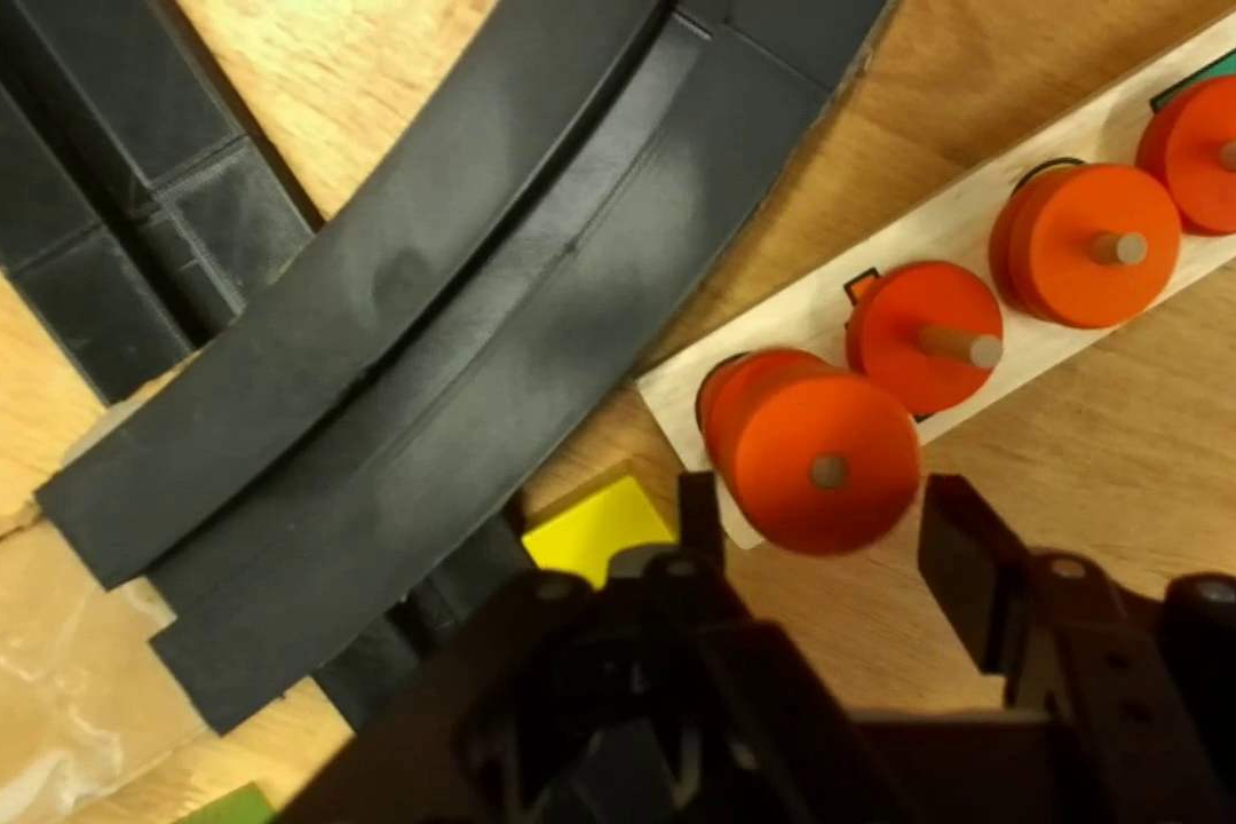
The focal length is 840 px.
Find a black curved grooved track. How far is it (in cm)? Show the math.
Location: (509, 116)
Edges: (321, 232), (415, 321)
Size in pixels = √((415 - 321)² + (321 - 232)²) = 129 px
Physical size ≈ 2.5 cm
Distance from the camera = focal length × physical size / size in pixels = 840 × 2.5 / 129 = 16.3 cm
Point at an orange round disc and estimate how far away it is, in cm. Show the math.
Location: (1104, 198)
Edges: (1011, 246), (1178, 246)
Size in pixels = 1178 - 1011 = 167 px
Physical size ≈ 3.8 cm
Distance from the camera = focal length × physical size / size in pixels = 840 × 3.8 / 167 = 19.1 cm
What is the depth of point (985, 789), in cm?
8.6
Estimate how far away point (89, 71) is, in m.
0.183
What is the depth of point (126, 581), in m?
0.176
